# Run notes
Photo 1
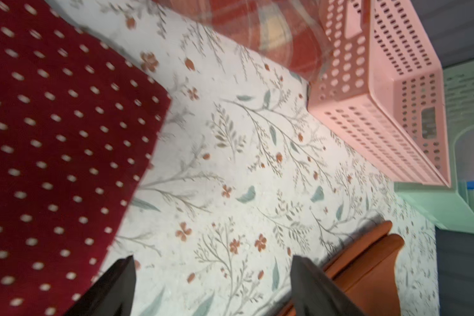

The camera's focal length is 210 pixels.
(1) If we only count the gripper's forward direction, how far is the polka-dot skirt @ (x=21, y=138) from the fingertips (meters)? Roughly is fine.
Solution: Approx. 0.05 m.
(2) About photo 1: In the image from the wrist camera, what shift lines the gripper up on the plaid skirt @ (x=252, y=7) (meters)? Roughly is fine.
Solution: Right by 0.04 m; up by 0.11 m.
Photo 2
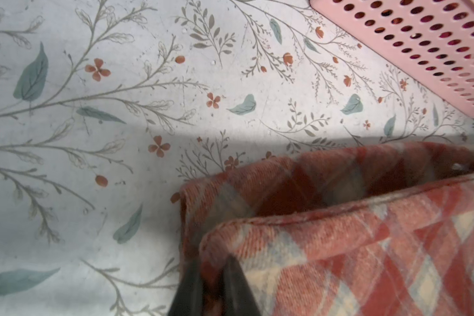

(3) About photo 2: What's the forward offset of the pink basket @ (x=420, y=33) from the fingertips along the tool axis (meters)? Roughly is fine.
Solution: Approx. 0.17 m.
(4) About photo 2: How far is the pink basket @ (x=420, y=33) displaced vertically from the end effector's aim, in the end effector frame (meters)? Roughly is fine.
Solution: Up by 0.09 m.
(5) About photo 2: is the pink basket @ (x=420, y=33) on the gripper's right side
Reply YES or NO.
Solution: YES.
